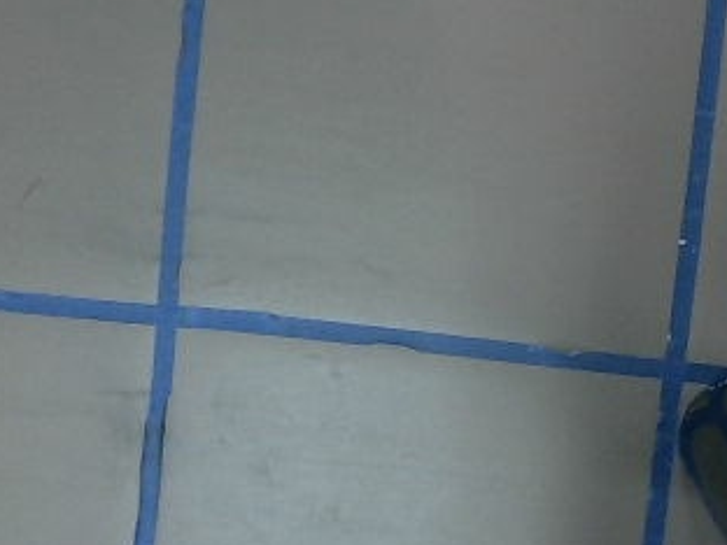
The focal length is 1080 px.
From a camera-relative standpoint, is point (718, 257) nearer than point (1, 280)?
Yes

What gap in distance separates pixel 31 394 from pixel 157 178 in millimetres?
121

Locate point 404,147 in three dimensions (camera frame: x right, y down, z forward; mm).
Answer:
(19, -59, 507)

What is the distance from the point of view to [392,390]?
0.515 meters

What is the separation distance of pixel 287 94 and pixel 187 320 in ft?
0.385

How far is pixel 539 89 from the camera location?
497 millimetres

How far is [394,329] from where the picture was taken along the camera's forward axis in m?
0.513

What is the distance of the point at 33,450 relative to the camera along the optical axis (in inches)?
21.17

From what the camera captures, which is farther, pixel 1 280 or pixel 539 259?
pixel 1 280

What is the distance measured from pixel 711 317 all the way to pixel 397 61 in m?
0.191

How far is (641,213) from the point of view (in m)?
0.495

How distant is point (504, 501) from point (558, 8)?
0.235 meters

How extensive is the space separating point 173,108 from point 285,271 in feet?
0.304

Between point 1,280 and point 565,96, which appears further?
point 1,280

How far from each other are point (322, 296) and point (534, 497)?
0.456 ft

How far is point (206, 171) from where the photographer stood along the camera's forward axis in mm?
519

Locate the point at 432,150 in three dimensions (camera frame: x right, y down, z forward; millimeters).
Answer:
(32, -58, 505)

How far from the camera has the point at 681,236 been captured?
1.617 ft

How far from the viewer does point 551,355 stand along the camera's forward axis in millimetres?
504

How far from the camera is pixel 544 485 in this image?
0.508 m

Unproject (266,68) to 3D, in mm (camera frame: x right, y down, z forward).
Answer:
(-45, -96, 512)
